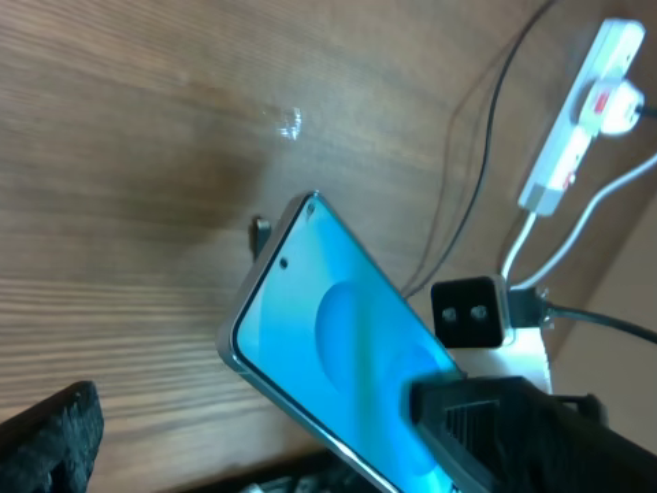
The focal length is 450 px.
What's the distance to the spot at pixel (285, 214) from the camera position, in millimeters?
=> 151 mm.
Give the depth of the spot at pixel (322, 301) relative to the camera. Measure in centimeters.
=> 15.0 cm.
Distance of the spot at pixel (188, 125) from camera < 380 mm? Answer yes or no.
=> Yes.
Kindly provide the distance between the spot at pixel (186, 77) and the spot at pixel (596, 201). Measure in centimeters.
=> 61.5 cm.
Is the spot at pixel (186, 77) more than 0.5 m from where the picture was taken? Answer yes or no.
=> No.
